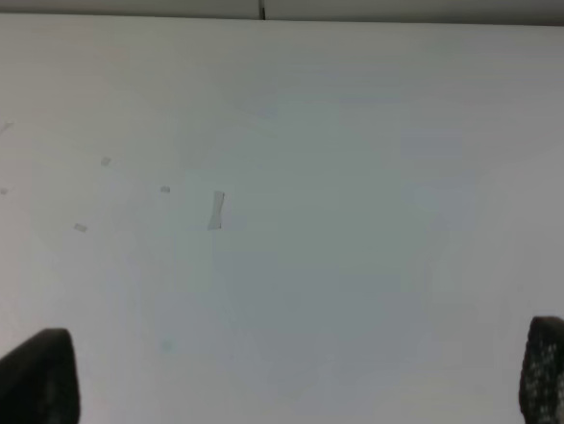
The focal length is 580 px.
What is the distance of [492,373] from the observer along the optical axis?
1.276 ft

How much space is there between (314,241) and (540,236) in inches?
6.97

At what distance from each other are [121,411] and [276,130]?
0.931ft

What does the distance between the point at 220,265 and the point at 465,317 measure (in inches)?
7.12

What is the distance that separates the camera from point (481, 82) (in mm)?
594

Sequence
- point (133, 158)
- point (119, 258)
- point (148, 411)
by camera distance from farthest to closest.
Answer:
point (133, 158)
point (119, 258)
point (148, 411)

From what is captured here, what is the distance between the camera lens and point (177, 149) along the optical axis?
530mm

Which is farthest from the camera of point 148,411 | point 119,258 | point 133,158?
point 133,158

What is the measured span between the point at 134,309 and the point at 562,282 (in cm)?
31.2

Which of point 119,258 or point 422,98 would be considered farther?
point 422,98

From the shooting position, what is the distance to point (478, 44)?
63.6 centimetres

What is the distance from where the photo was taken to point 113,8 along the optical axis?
26.42 inches

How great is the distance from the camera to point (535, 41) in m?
0.639

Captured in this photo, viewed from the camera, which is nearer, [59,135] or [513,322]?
[513,322]

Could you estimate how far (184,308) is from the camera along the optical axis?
1.360ft

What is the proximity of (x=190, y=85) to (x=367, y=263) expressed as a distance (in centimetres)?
27.4

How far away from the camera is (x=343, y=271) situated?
0.442 metres

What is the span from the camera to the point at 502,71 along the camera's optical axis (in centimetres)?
60.5

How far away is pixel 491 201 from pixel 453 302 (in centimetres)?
11.0

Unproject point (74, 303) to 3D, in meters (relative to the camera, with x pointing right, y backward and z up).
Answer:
(-0.148, -0.419, -0.065)

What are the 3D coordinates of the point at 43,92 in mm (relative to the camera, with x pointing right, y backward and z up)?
(-239, -591, 119)

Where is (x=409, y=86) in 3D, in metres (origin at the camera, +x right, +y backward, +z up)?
(0.128, -0.590, 0.126)

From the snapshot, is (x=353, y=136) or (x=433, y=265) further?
(x=353, y=136)
